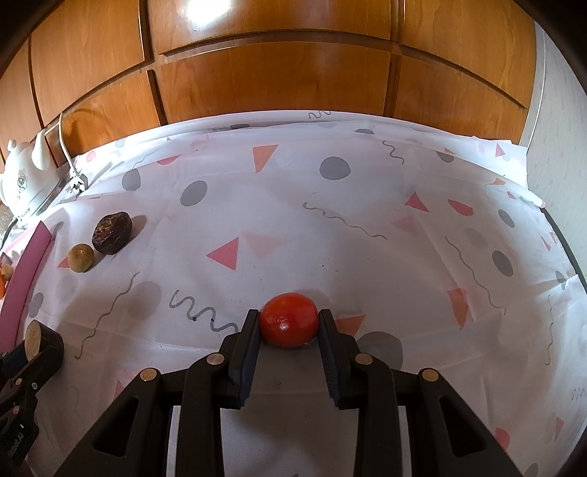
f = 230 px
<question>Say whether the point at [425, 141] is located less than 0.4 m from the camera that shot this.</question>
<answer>Yes</answer>
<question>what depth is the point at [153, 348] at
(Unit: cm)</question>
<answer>11</answer>
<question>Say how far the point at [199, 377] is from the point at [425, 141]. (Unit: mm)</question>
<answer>392</answer>
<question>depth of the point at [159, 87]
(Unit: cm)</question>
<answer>25</answer>
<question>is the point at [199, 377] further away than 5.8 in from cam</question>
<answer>No</answer>
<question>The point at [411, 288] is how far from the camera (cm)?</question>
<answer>13</answer>
